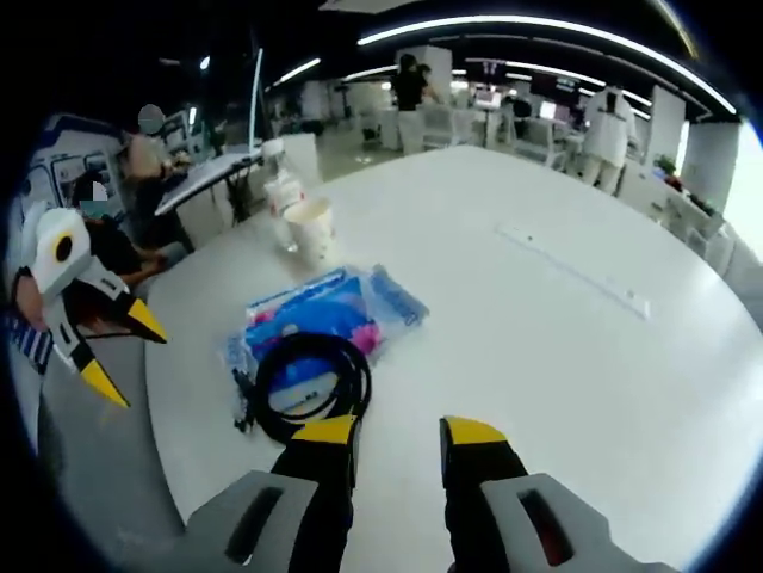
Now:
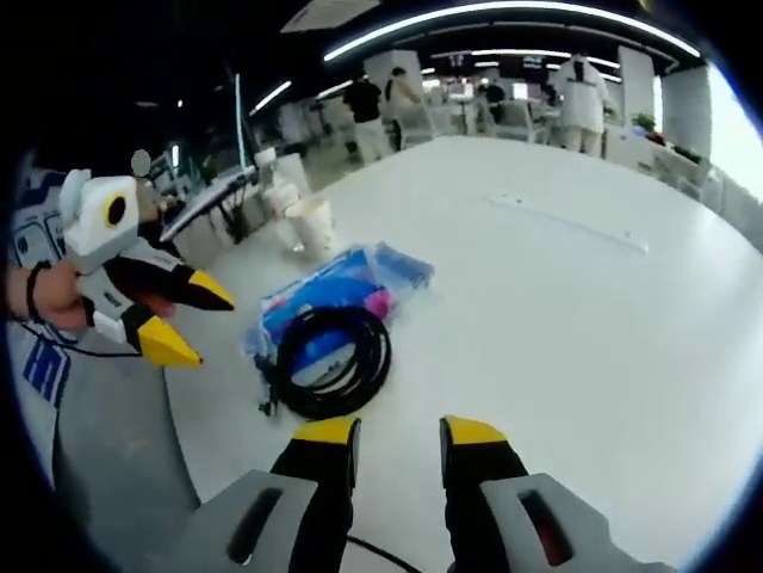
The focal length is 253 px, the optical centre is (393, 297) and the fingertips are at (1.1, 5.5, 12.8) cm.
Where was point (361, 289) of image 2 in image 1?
[351, 318]
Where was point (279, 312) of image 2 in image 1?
[263, 328]
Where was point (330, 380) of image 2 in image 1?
[306, 411]
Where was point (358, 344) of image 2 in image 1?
[340, 375]
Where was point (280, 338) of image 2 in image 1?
[262, 355]
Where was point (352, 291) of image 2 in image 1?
[341, 319]
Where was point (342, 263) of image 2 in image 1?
[335, 284]
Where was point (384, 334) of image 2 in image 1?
[365, 371]
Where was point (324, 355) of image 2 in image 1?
[305, 379]
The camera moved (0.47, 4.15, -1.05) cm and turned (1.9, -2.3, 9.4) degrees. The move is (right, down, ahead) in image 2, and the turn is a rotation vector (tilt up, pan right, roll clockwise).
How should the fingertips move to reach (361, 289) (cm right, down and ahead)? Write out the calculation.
Same point in image 1: (351, 318)
Lens distortion: small
With the camera's turn undone = (351, 318) rotated by (-1.9, 2.3, -9.4) degrees = (366, 332)
Disparity in y = 332 − 289 = 43 px
Pixels from centre = 332 − 297 = 35 px
Depth = (focal length × move down − pixels from centre × move ahead) / disparity = (253 × 4.15 − 35 × (-1.05)) / 43 = (1049.95 − (-36.75)) / 43 = 1086.7 / 43 = 25.3 cm
Right of the camera = (x − centre x) × depth / focal length = (361 − 393) × 25.3 / 253 = -3.2 cm
Down from the camera = (y − centre y) × depth / focal length = (289 − 297) × 25.3 / 253 = -0.8 cm
From the fingertips = (right, down, depth) − fingertips = (-3.2, -0.8, 25.3) − (1.1, 5.5, 12.8) = (-4.3, -6.3, 12.5) cm
Between the fingers? no
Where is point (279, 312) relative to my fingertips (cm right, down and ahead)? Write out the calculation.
Same point in image 1: (263, 328)
Lens distortion: too large to triangulate
Estimated depth ≈ 23.1 cm
Right of the camera ≈ -11.2 cm
Down from the camera ≈ 1.5 cm
From the fingertips = (right, down, depth) − fingertips = (-11.2, 1.5, 23.1) − (1.1, 5.5, 12.8) = (-12.3, -4.0, 10.3) cm
Between the fingers? no
